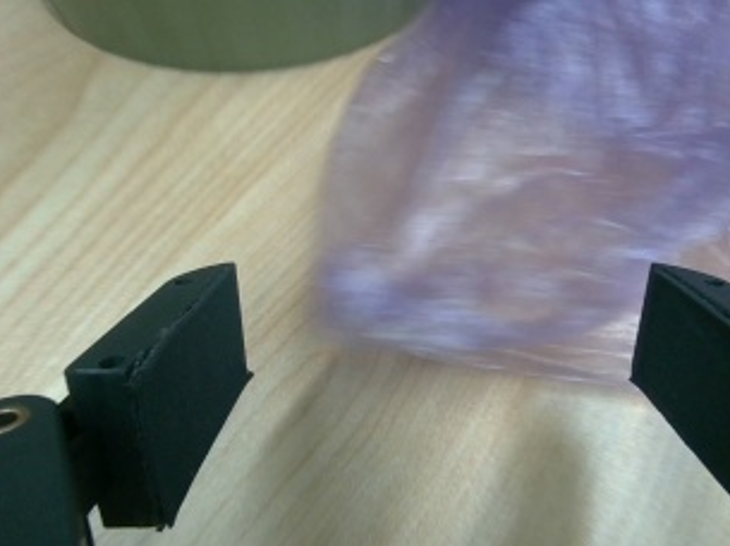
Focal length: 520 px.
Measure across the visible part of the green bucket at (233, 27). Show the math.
Real size: about 10.6 cm
Opposite edges: (75, 35), (388, 35)
Size in pixels = 388 - 75 = 313 px
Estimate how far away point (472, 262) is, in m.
0.138
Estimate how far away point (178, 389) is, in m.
0.074
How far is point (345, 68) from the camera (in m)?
0.175
